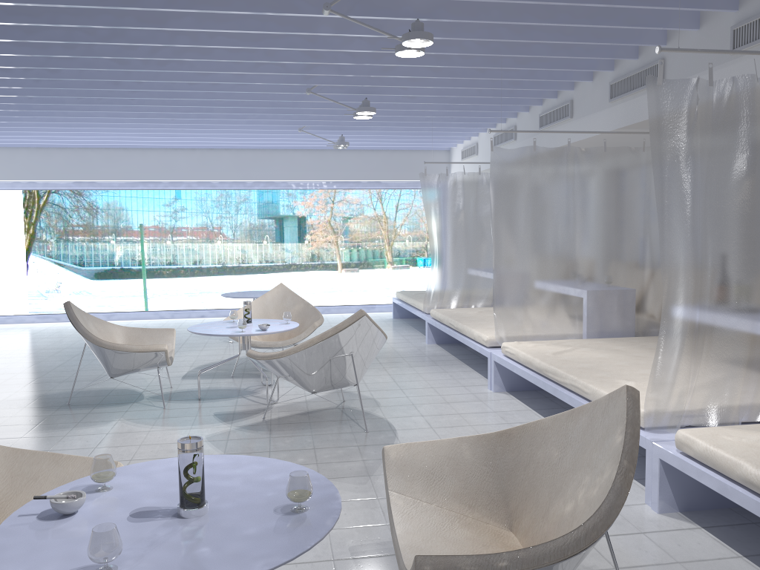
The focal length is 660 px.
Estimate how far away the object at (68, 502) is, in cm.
164.3
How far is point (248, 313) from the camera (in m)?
4.94
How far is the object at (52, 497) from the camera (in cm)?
164.1
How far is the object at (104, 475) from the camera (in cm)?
179.4
